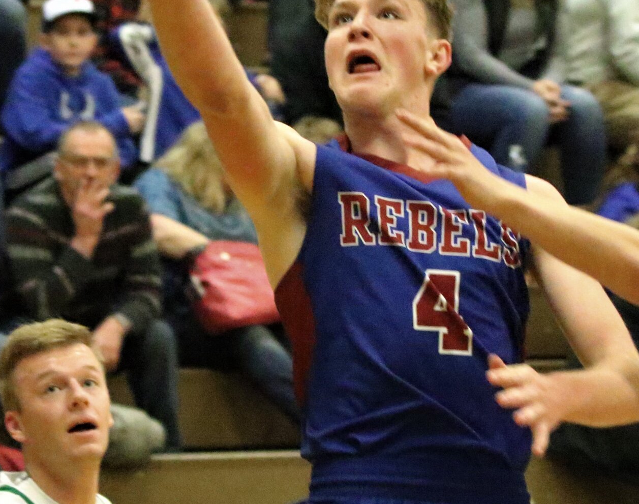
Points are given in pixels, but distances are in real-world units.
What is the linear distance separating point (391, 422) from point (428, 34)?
3.22 ft

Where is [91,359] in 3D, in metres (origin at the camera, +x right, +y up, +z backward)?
(-0.59, -0.28, -9.11)

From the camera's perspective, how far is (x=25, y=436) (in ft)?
29.3

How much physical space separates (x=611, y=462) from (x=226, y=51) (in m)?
7.60

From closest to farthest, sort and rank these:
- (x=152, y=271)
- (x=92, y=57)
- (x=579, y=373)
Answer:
1. (x=579, y=373)
2. (x=152, y=271)
3. (x=92, y=57)

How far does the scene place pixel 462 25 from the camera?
50.3 feet

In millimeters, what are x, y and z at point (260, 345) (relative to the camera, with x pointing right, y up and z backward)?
(-223, -354, -13338)

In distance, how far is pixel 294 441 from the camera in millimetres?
13887

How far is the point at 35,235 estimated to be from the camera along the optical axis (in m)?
12.9

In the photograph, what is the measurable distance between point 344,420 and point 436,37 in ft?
3.29

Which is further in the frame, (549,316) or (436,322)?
(549,316)

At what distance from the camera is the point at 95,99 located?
14889 mm

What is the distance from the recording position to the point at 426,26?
672 centimetres

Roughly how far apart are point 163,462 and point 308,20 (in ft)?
12.2

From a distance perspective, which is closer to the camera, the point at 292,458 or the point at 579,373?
the point at 579,373

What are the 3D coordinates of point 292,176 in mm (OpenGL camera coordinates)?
(-49, 133, -6251)

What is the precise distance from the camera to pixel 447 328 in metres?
6.16

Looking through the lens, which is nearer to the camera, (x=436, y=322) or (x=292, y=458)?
(x=436, y=322)

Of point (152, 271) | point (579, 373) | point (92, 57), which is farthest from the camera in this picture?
point (92, 57)

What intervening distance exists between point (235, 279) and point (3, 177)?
70.3 inches

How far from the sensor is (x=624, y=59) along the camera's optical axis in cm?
1591

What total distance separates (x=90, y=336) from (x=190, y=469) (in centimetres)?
357

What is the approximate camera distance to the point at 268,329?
1372 centimetres
